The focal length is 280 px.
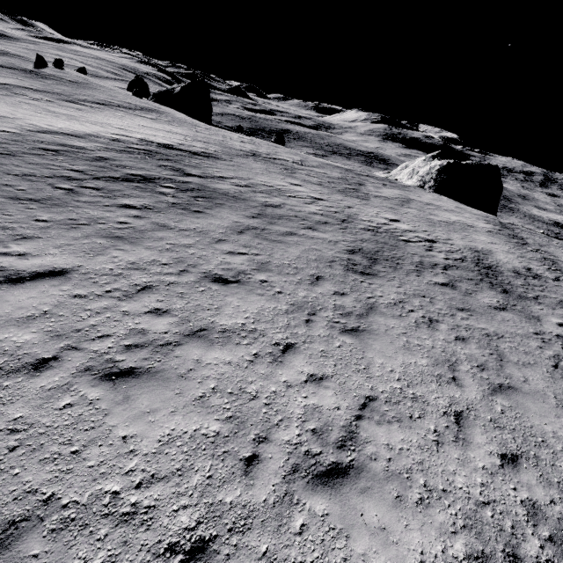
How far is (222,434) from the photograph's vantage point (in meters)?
4.80

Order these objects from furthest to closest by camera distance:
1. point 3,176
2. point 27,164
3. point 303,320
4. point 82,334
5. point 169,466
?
point 27,164
point 3,176
point 303,320
point 82,334
point 169,466

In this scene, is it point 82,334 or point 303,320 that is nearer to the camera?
point 82,334

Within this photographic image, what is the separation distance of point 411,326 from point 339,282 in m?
2.85

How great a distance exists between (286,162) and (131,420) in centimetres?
2838

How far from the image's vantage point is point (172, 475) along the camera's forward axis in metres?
4.13

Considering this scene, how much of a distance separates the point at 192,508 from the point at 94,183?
1374 cm

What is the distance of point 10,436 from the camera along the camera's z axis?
4.07 m

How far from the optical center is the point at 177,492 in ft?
13.0

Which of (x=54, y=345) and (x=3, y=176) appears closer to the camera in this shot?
(x=54, y=345)

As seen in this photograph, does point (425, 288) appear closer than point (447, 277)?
Yes

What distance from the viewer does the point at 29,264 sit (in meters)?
7.30

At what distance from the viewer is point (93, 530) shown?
11.3 feet

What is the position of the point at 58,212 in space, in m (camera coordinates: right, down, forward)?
(-7.82, -2.42, 9.87)

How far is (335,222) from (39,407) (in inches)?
593

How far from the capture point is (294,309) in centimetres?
840

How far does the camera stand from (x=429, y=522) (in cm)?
440

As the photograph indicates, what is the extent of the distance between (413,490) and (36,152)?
791 inches

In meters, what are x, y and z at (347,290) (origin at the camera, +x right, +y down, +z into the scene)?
(2.36, 0.33, 10.13)

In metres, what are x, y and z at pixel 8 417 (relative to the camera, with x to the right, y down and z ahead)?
(-4.14, 2.06, 4.27)

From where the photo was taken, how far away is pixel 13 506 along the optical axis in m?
3.47

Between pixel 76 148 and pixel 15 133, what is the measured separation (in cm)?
326

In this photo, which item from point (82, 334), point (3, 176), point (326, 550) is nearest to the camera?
point (326, 550)
